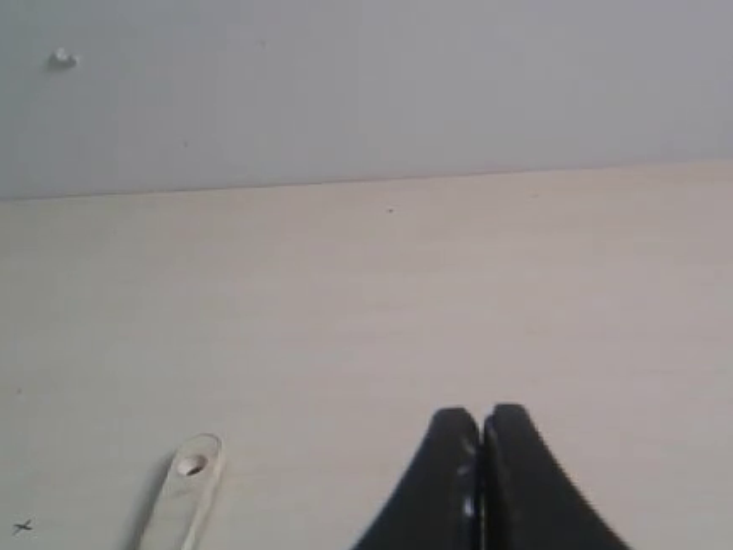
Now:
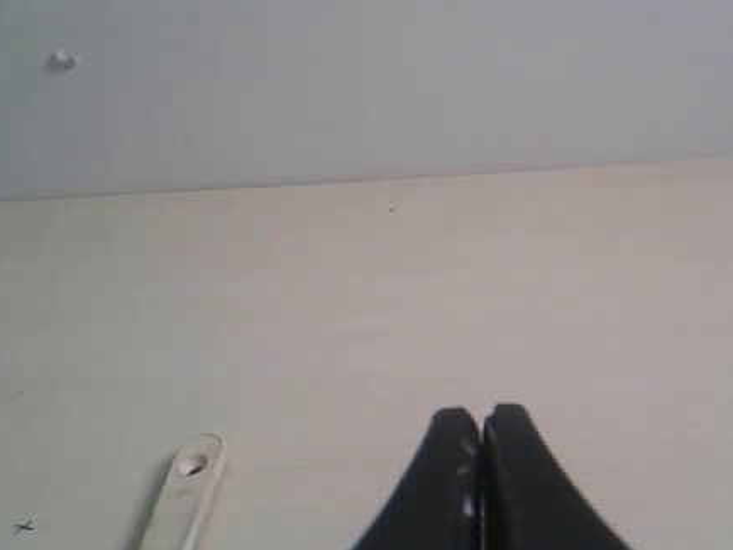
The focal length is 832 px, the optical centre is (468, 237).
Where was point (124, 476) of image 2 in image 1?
[123, 476]
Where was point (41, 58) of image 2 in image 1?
[40, 57]
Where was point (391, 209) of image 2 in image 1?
[391, 209]
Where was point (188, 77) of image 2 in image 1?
[187, 76]
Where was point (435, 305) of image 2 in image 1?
[435, 305]
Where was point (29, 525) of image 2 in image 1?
[28, 525]
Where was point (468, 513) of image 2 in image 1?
on the gripper
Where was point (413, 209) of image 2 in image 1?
[413, 209]
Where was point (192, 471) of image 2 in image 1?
[191, 471]
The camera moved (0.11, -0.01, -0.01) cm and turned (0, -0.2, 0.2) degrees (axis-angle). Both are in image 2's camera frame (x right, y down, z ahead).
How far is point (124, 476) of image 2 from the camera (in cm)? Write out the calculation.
In image 1: (123, 476)
Lens distortion: small
Without the rotation = (123, 476) rotated by (0, 0.2, -0.2) degrees = (127, 477)
Parallax in x = 127 - 124 = 3 px, too small to triangulate
Estimated depth ~ 42.4 cm
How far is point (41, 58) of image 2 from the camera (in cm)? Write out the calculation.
In image 1: (40, 57)
Lens distortion: small
Without the rotation = (40, 57) rotated by (0, 0.2, -0.2) degrees = (43, 59)
Parallax in x = 43 - 41 = 2 px, too small to triangulate
Estimated depth ~ 68.6 cm
